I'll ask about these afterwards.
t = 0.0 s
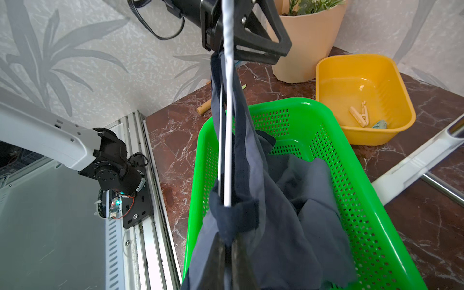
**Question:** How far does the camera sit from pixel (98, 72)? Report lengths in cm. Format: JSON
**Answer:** {"estimate_cm": 51.0}

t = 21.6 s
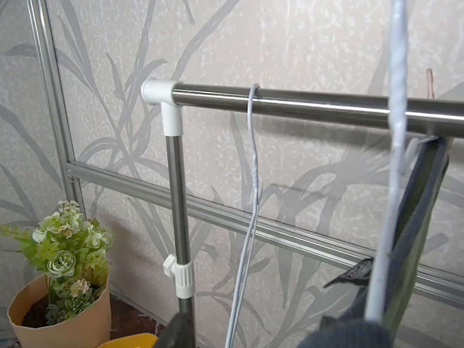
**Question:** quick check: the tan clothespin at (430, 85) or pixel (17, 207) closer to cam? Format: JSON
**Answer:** {"estimate": "tan clothespin at (430, 85)"}

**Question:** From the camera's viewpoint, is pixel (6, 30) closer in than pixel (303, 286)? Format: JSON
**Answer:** {"estimate": false}

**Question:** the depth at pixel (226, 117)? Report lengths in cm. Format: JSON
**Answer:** {"estimate_cm": 55.0}

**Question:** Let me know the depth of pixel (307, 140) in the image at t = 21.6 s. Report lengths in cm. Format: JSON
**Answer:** {"estimate_cm": 47.2}

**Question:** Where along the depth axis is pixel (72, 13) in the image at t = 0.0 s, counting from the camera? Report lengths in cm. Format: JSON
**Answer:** {"estimate_cm": 41.3}

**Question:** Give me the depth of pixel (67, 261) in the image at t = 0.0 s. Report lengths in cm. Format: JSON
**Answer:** {"estimate_cm": 36.3}

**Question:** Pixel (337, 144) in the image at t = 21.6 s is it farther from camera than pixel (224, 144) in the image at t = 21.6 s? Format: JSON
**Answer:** {"estimate": false}

